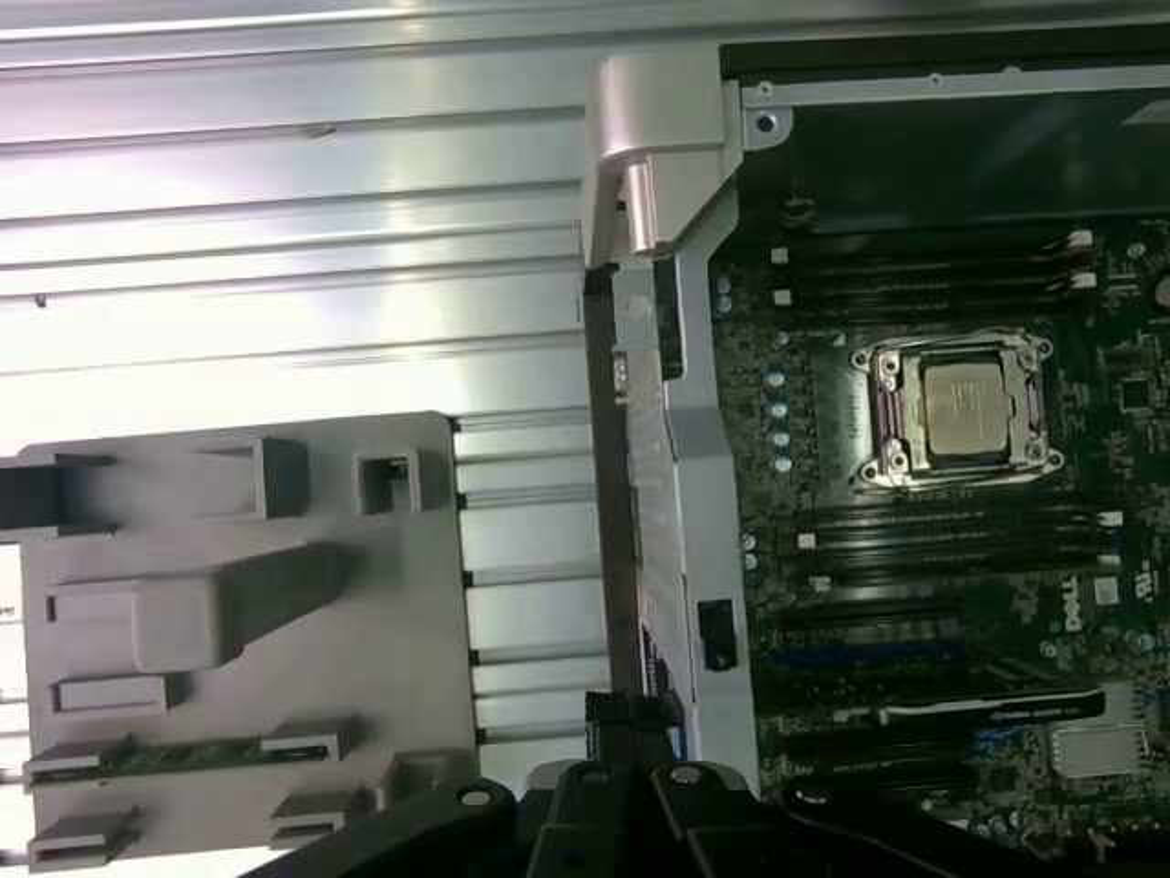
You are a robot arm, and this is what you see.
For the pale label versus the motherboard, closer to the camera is the pale label.
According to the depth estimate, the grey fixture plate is 0.36 m from the camera.
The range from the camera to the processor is 0.35 m.
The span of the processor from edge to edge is 0.04 m.
